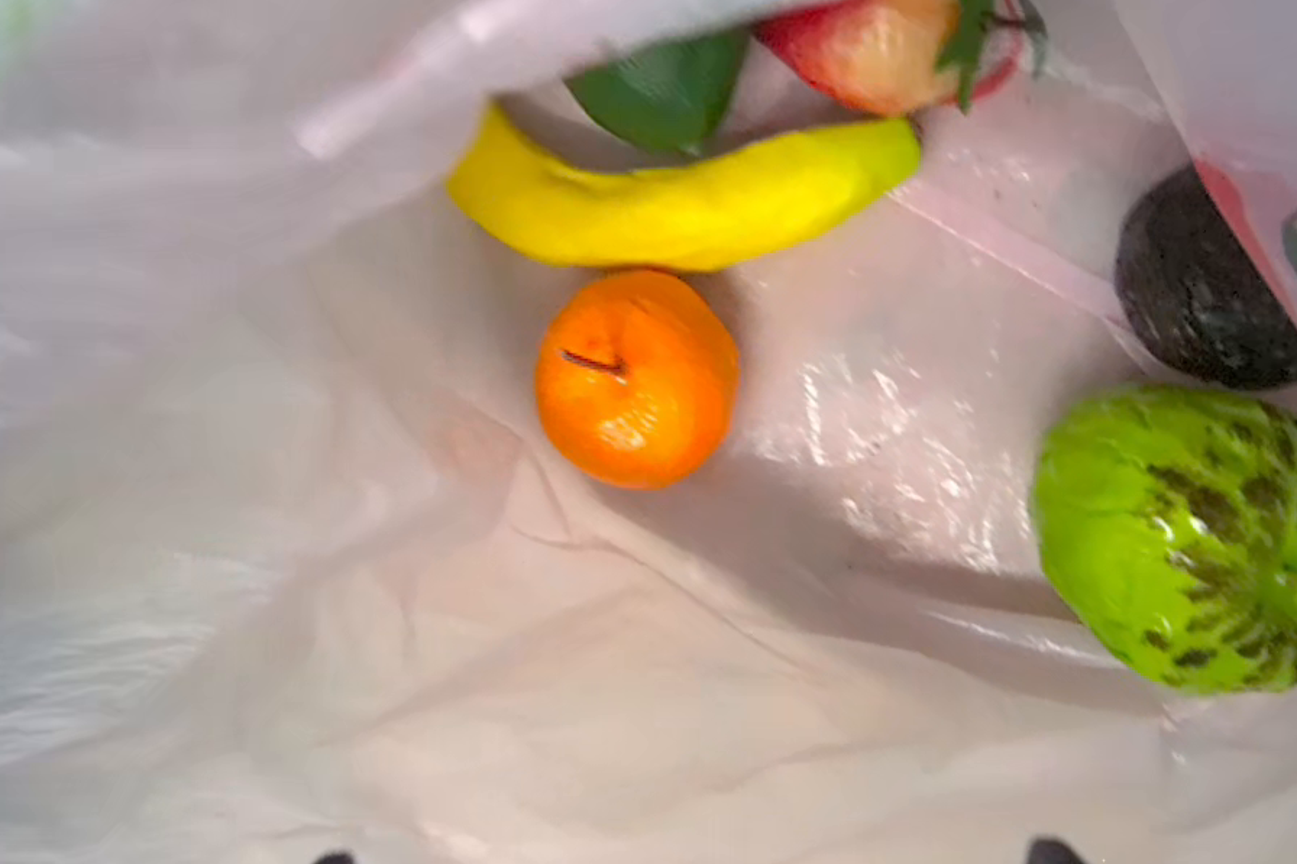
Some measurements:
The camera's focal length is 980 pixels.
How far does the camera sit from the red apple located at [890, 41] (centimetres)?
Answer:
26.7 centimetres
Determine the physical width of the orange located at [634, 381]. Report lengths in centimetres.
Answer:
6.0 centimetres
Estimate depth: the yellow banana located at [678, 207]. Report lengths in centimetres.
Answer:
29.1 centimetres
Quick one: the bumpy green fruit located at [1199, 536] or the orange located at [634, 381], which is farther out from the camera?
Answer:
the orange
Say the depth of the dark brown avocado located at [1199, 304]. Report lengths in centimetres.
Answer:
25.4 centimetres
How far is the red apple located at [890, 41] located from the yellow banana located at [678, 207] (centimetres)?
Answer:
7.4 centimetres
